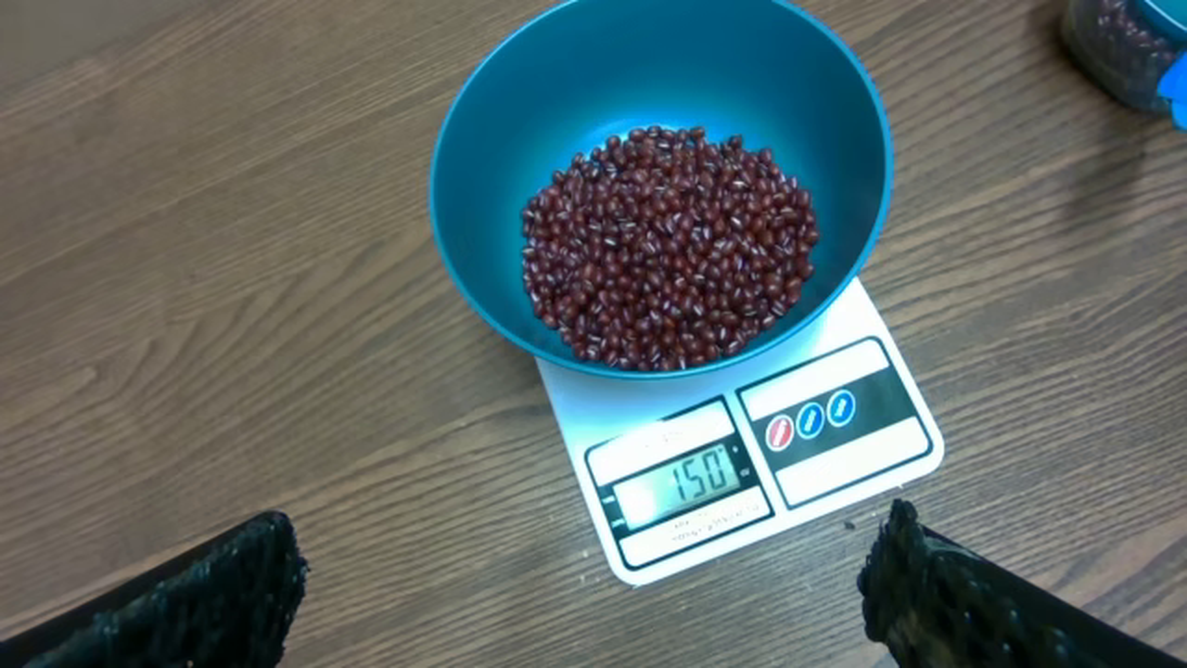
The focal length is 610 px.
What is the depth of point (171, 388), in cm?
33.8
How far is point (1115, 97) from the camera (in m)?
0.306
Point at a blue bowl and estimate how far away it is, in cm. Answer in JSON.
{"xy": [735, 65], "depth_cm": 26.3}
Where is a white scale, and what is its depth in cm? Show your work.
Location: (718, 455)
Edges: (576, 478), (902, 358)
Apparent span = sqrt((902 - 576)**2 + (478 - 358)**2) = 347 px
True span ~ 15.4 cm
Depth = focal length * true span / apparent span = 610 * 15.4 / 347 = 27.1 cm
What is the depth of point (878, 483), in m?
0.254
